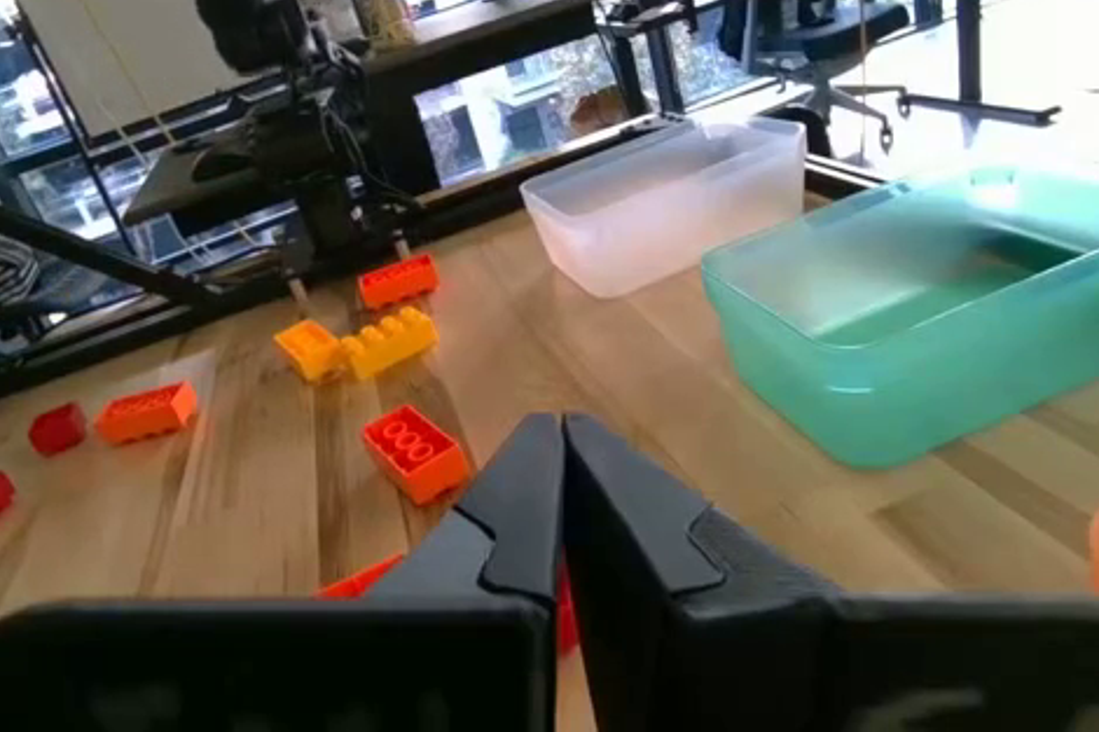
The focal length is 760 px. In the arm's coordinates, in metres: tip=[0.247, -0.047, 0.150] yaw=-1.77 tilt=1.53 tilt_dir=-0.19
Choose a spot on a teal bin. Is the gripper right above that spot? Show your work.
Teal bin: pixel (936, 326)
Where the gripper would land: below the image
Offset right in the image: about 0.133 m
Offset up in the image: about 0.164 m
Image right, in the arm's axes = (cos(yaw), sin(yaw)) = (cos(-1.77), sin(-1.77)) = (-0.198, -0.980)
Image up, in the arm's axes = (-sin(yaw), cos(yaw)) = (0.980, -0.198)
Move = offset right * image right + offset up * image up = 0.133 * (-0.198, -0.980) + 0.164 * (0.980, -0.198) = (0.134, -0.163) m
Goal = tip + move = (0.247, -0.047) + (0.134, -0.163) = (0.381, -0.210) m
Distance to move = sqrt(0.134^2 + (-0.163)^2) = 0.211 m
Lined up (within 0.02 m)? 0.211 >= 0.02, so no
